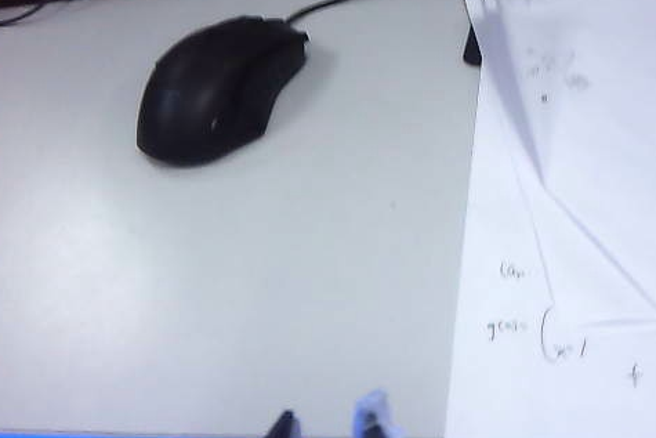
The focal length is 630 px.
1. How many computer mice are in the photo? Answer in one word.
One
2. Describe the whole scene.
A black wired computer mouse sits on a pale, smooth surface. To the right is white paper with creases and some faint handwriting. The tips of what look like gripper fingers show at the bottom edge.
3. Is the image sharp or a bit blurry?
The image is a bit blurry, and the handwriting is hard to read.
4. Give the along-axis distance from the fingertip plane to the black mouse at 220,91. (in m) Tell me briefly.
0.224 m along the approach axis.
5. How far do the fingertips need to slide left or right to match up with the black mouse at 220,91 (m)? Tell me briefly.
Estimate: 0.078 m to the left.
